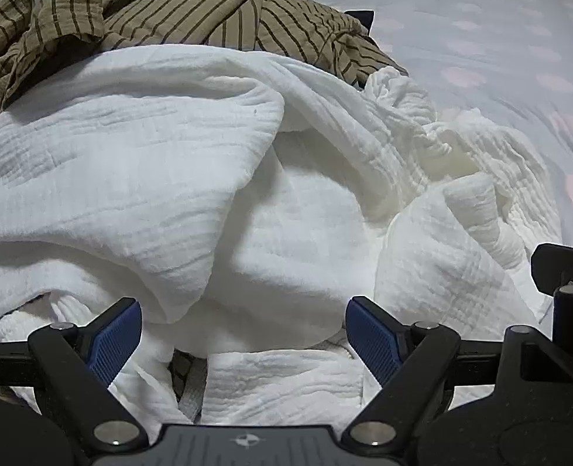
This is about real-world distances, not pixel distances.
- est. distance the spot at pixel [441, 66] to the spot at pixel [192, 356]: 577 millimetres.
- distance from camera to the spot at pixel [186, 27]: 250 millimetres.
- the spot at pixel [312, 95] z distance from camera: 244 millimetres.
